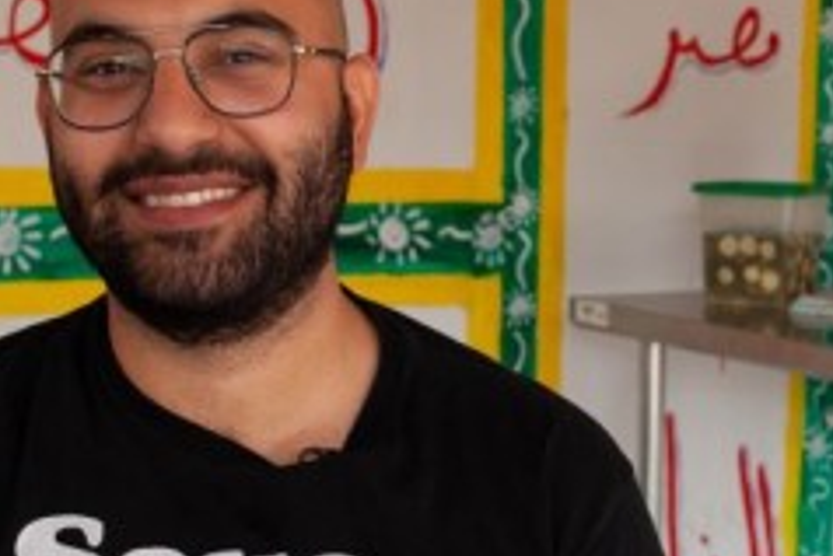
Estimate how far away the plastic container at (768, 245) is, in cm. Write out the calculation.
Endpoints: (699, 228), (826, 228)
Actual size ≈ 17.5 cm
Apparent size = 826 − 699 = 127 px
Focal length ≈ 2390 px
Distance = focal length × actual size ÷ apparent size = 2390 × 17.5 ÷ 127 = 329.3 cm
